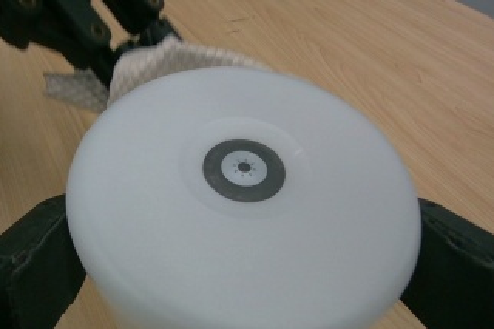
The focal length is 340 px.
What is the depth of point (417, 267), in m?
0.073
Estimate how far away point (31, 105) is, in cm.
26.8
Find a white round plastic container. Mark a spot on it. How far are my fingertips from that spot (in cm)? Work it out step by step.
Where the fingertips would meet: pixel (228, 210), depth ≈ 11.2 cm
White round plastic container: pixel (244, 217), depth ≈ 6.3 cm
Ahead = object depth - fingertip depth = 6.3 - 11.2 = -4.9 cm
Right of the fingertips ≈ -0.1 cm
Down from the fingertips ≈ -0.2 cm
Distance = √(ahead² + right² + down²) = √((-4.9)² + (-0.1)² + (-0.2)²) = 4.9 cm
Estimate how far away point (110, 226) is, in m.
0.062
